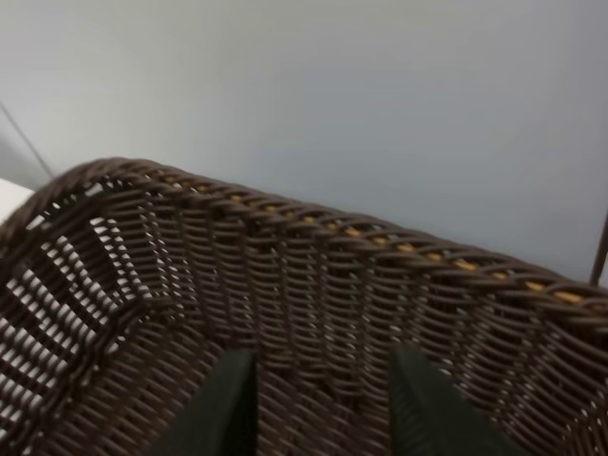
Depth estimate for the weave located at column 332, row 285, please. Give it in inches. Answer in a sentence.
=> The camera is separated from the weave located at column 332, row 285 by 11.4 inches.
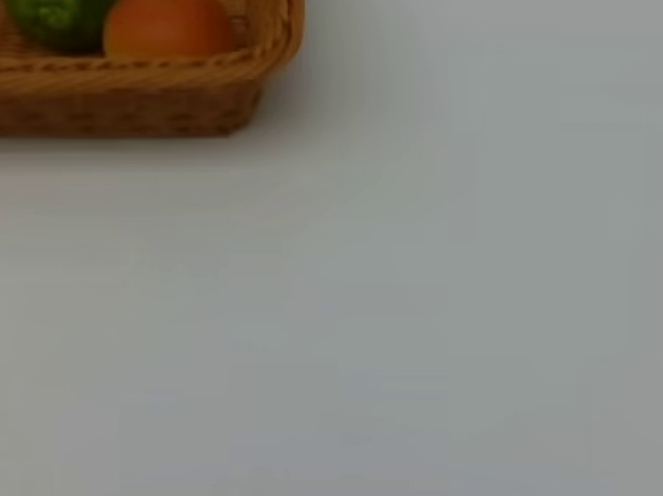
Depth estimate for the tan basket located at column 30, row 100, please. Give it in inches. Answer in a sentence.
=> The camera is separated from the tan basket located at column 30, row 100 by 20.3 inches.
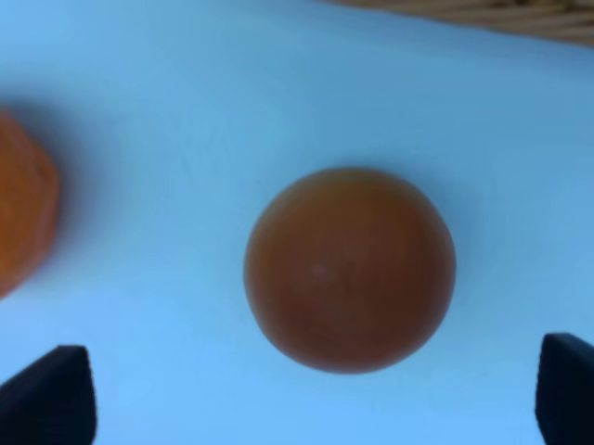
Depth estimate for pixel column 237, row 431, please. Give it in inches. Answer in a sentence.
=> The camera is separated from pixel column 237, row 431 by 8.4 inches.
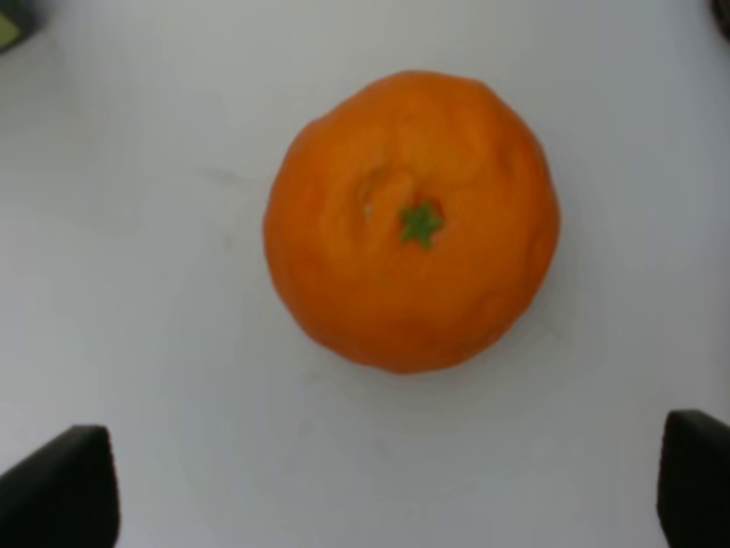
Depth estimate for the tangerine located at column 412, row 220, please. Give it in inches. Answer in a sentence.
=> The camera is separated from the tangerine located at column 412, row 220 by 6.1 inches.
